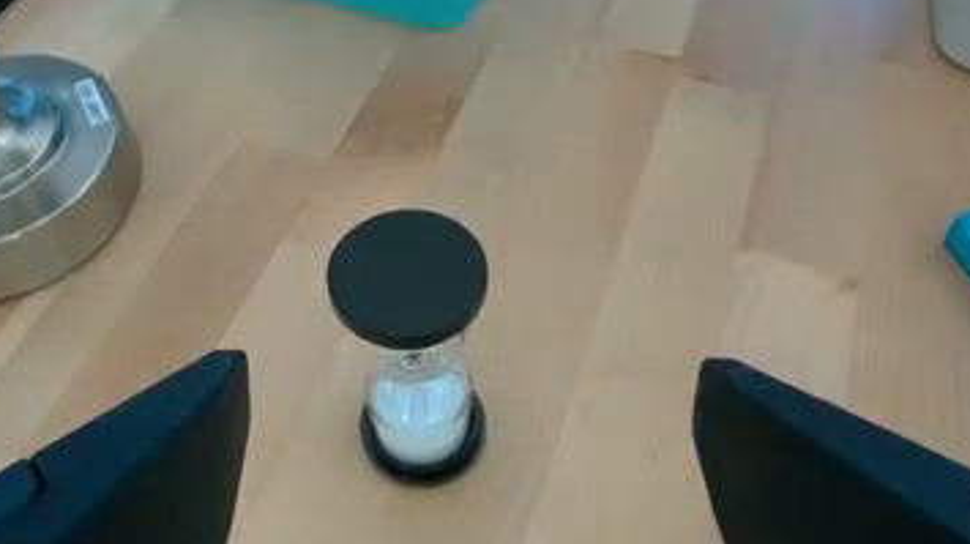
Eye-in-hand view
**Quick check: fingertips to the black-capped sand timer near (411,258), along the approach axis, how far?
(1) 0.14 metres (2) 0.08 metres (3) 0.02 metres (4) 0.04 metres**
(1) 0.14 metres

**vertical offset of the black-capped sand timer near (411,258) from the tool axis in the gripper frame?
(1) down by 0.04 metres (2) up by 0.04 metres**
(1) down by 0.04 metres

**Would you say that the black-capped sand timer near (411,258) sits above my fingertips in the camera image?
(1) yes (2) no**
(1) yes

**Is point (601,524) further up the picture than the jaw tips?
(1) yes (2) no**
(2) no

